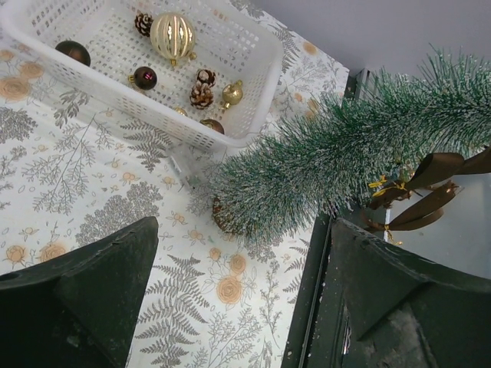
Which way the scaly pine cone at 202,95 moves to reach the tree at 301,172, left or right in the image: right.
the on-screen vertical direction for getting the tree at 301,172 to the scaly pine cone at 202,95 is up
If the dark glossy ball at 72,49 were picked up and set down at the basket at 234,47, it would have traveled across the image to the right.
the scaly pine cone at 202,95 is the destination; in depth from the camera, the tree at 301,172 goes farther
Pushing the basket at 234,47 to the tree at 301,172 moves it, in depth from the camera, closer
